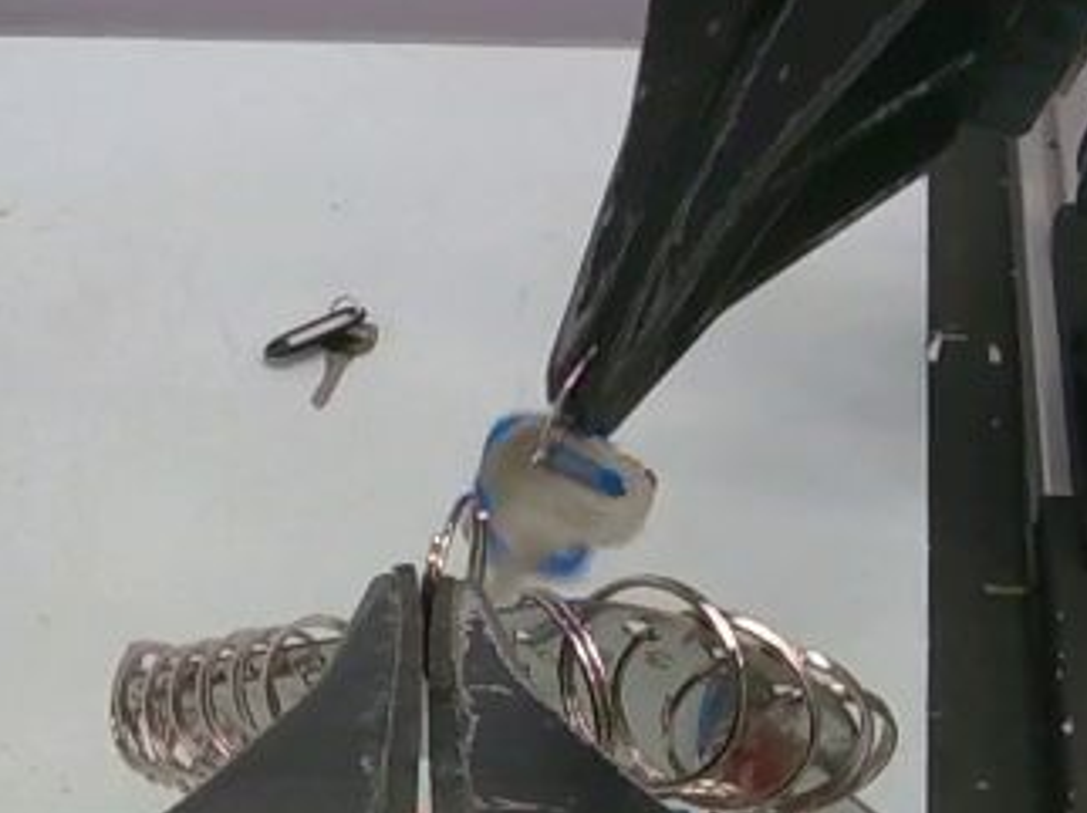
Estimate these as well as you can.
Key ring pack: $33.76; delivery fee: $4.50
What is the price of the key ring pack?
The key ring pack costs $33.76.
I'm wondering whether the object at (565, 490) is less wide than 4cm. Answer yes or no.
yes
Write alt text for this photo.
Dark gripper jaws hold a metal ring near a blue and clear object above a white surface.
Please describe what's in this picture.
Dark robotic grippers handle a blue and translucent object with metal rings over a white surface, with shiny coiled rings in front and a small key with a tag lying to the left.
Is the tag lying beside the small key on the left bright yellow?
No, it's black and white.
